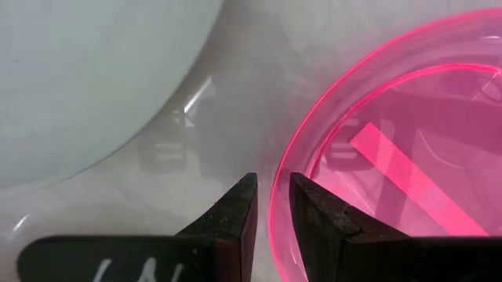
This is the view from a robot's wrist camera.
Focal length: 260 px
(1) Given the gripper's current pointing direction, how far ahead of the fingertips is the hot-pink divided plate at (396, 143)? Answer in a sentence.
Solution: The axial distance from the jaws to the hot-pink divided plate is 1.9 centimeters.
(2) Sideways and up-down adjustment to point the claw at the hot-pink divided plate? Answer in a sentence.
Solution: To face the hot-pink divided plate head-on, the hand should translate 6.0 centimeters to the right and 1.3 centimeters up.
